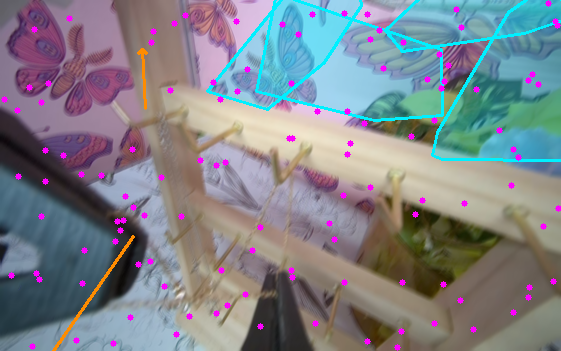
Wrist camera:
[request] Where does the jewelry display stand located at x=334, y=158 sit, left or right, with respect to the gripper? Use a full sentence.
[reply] To grasp the jewelry display stand located at x=334, y=158, the jaws have to slide right.
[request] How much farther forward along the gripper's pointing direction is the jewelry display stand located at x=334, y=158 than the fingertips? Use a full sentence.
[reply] Along where the gripper points, the separation between its tips and the jewelry display stand located at x=334, y=158 is 2.2 centimeters.
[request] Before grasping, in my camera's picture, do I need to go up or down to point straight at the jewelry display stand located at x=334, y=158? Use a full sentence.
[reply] In the wrist camera frame, the gripper points at the jewelry display stand located at x=334, y=158 by going up.
